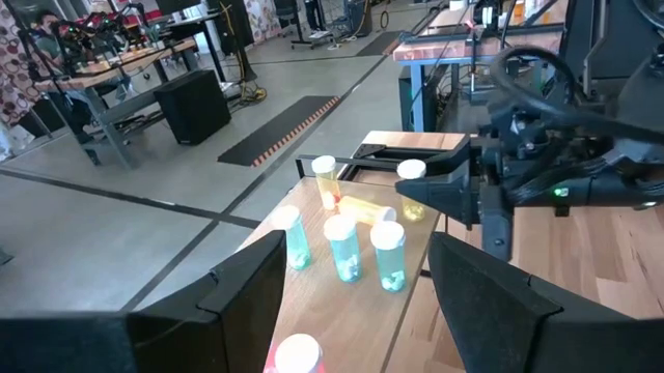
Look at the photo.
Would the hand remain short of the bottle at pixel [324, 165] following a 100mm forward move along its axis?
Yes
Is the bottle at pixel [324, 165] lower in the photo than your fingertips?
No
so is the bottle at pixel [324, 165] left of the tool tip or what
Yes
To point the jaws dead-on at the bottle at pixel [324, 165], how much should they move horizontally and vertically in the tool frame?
Left by 22mm, down by 49mm
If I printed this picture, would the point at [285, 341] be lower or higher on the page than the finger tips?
Lower
